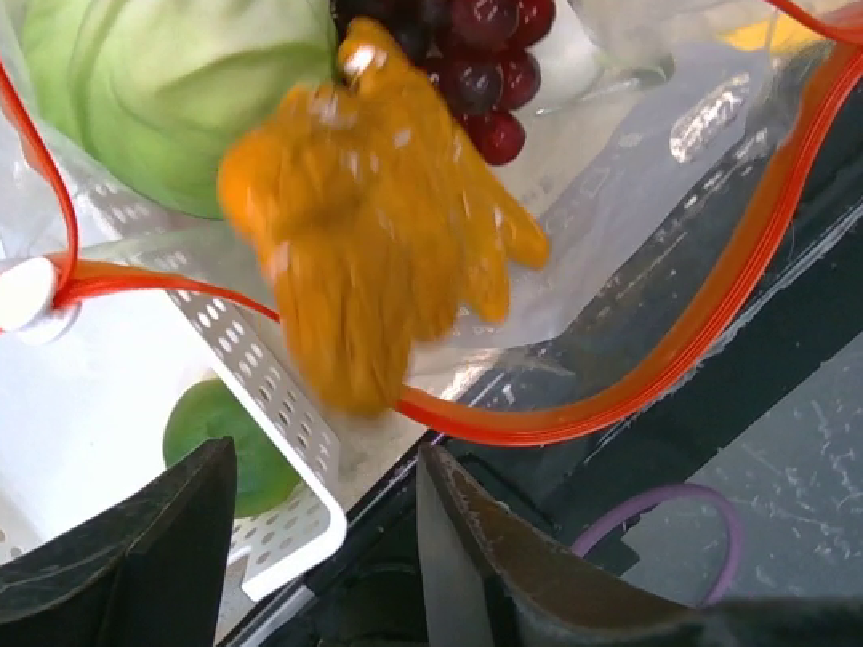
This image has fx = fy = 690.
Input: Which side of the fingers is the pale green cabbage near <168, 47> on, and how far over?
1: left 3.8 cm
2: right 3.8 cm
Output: 1
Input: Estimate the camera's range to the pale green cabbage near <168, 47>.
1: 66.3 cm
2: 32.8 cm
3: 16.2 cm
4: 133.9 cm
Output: 3
